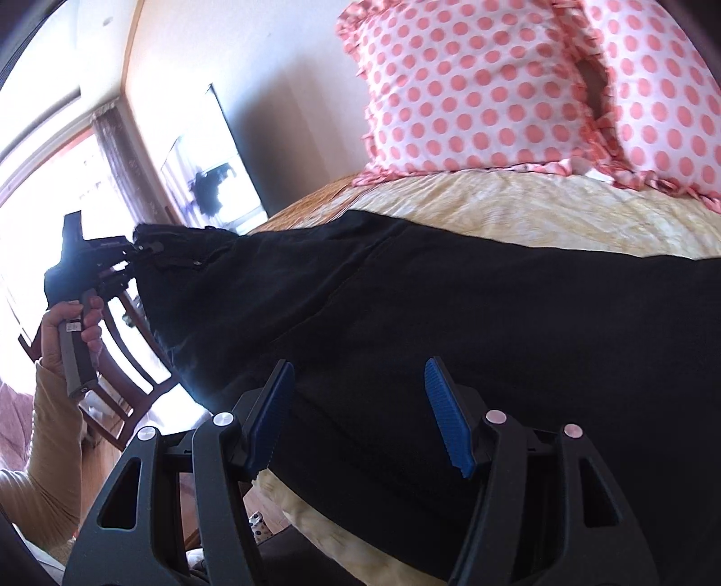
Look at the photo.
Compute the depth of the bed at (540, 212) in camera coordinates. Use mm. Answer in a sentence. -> The distance from the camera to the bed at (540, 212) comes out to 230mm.
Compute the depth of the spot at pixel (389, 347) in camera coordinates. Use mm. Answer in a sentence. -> The distance from the camera to the spot at pixel (389, 347) comes out to 161mm.
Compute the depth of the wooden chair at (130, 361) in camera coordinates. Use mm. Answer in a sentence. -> The distance from the camera to the wooden chair at (130, 361) comes out to 550mm.
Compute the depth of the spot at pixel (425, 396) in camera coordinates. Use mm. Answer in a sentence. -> The distance from the camera to the spot at pixel (425, 396) comes out to 126mm.
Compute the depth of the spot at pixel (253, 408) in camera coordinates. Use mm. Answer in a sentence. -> The distance from the camera to the spot at pixel (253, 408) comes out to 82mm.
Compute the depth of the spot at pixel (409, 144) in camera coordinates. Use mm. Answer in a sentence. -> The distance from the camera to the spot at pixel (409, 144) comes out to 437mm.
